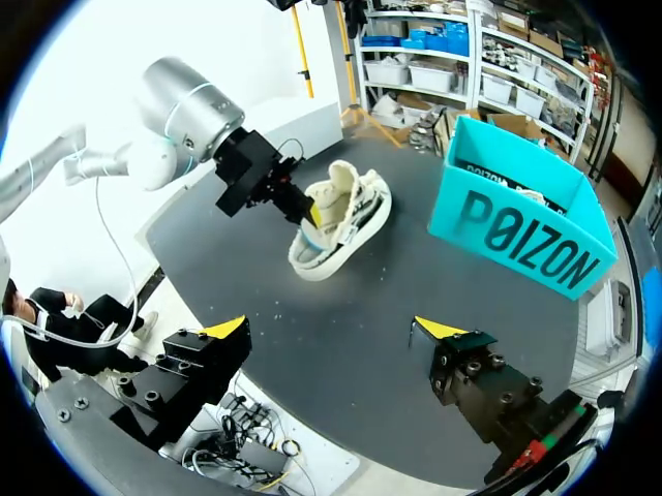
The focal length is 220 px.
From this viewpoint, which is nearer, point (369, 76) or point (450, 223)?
point (450, 223)

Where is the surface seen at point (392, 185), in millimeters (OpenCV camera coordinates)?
(143, -144, 494)

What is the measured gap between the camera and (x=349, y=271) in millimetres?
368

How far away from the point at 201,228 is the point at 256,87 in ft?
5.14

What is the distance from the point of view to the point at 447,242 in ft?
1.22

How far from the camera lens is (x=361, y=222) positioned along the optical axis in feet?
1.22

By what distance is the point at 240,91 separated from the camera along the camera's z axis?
4.292ft

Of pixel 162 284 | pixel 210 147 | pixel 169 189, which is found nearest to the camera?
pixel 210 147

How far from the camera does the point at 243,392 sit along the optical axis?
0.78m

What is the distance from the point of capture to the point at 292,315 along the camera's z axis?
33.3cm

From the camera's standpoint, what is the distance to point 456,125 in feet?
1.18

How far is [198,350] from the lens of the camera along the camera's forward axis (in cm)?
6.2

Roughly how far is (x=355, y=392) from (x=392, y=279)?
0.19 meters

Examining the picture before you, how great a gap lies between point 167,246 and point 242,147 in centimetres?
45.1

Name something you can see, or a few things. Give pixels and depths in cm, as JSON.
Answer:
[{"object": "open teal cardboard shoebox", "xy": [487, 202], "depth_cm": 26.5}]

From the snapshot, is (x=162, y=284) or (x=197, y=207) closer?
(x=197, y=207)

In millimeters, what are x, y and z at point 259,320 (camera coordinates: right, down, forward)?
(-121, 124, 333)

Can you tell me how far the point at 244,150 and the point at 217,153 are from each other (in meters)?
0.04
